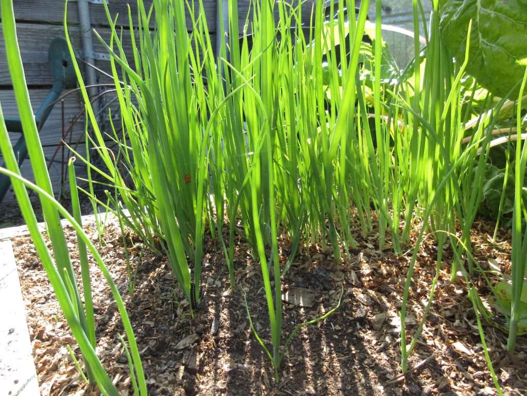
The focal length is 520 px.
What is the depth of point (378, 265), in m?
0.542
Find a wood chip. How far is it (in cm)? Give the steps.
Pixel: (299, 297)
Opposite edges: (282, 294), (312, 299)
Size in pixels = sqrt((312 - 282)^2 + (299 - 294)^2) = 30 px
Real size ≈ 3.0 cm
Distance = focal length * real size / size in pixels = 520 * 3.0 / 30 = 52.0 cm
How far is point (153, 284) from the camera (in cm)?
54.1
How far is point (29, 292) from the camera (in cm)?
53.6
